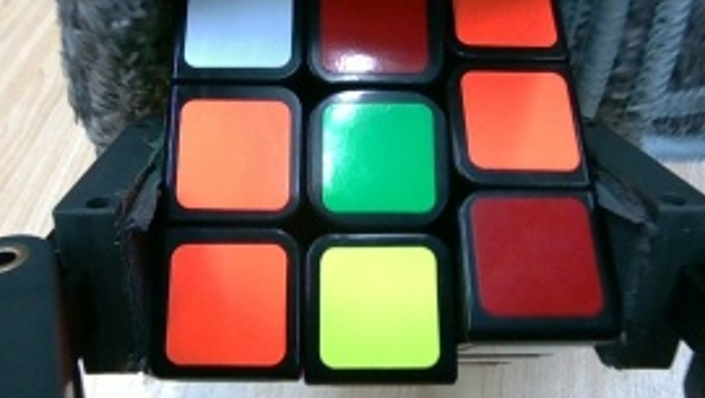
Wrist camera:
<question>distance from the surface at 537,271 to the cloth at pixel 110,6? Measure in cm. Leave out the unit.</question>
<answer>8.3</answer>
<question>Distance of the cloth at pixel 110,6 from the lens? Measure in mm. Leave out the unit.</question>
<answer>96</answer>
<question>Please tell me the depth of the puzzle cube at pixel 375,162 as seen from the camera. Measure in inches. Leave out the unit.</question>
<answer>3.3</answer>
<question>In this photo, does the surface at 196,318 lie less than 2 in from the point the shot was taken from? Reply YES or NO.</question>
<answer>NO.</answer>
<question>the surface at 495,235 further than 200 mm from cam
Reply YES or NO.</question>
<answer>NO.</answer>
